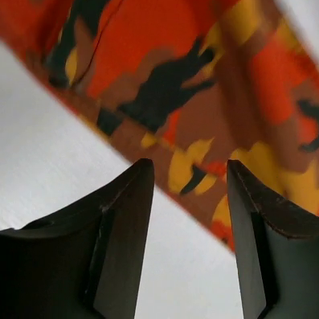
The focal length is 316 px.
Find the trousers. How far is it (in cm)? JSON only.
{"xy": [183, 55], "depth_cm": 24.1}
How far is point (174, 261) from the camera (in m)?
0.30
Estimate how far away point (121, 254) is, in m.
0.09
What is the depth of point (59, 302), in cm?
5.9
